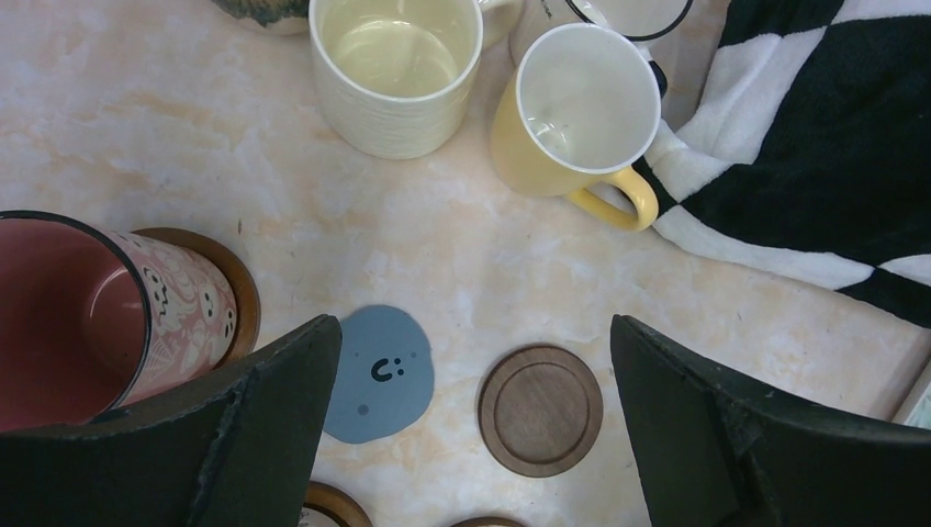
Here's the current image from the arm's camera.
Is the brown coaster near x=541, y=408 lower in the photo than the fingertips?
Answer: yes
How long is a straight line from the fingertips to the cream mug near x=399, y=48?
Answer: 25.0 cm
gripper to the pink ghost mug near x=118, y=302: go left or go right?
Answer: left
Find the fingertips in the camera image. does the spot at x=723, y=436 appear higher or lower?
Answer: lower
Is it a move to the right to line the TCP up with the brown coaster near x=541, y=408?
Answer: yes
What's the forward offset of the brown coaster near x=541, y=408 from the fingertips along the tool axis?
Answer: 5.3 cm
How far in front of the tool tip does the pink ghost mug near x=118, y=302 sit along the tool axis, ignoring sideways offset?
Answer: 7.6 cm
